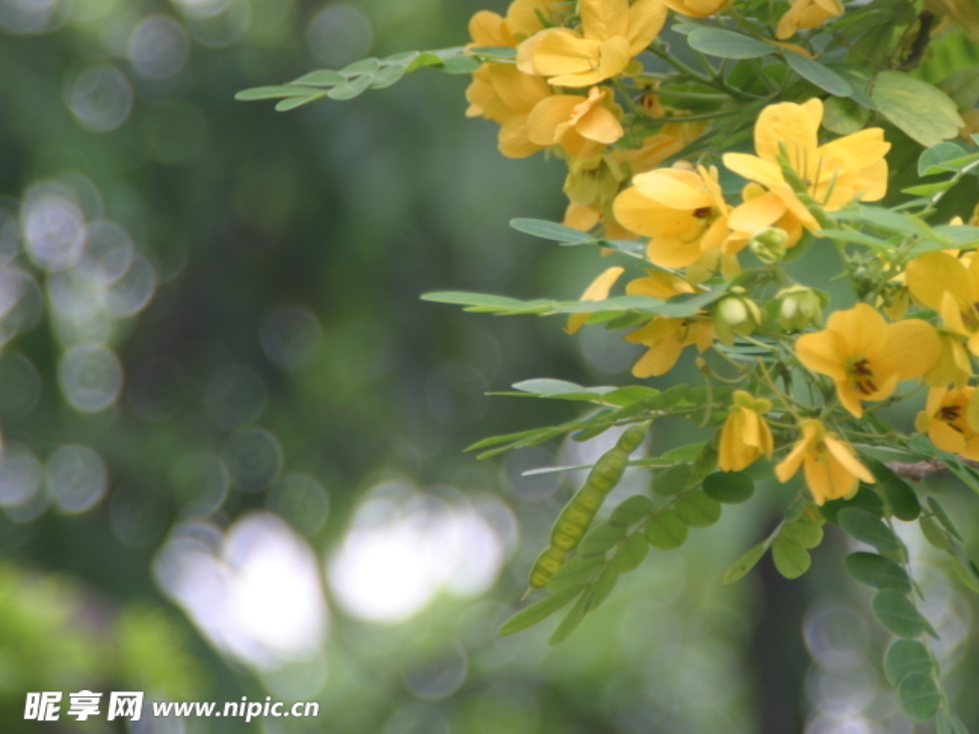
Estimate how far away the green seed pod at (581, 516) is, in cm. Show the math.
Edge pixels: (640, 423), (529, 589)
Actual size ~ 4.5 cm
Apparent size = sqrt((640 - 529)**2 + (589 - 423)**2) = 200 px
Focal length ~ 8370 px
Distance = focal length * actual size / apparent size = 8370 * 4.5 / 200 = 188.3 cm
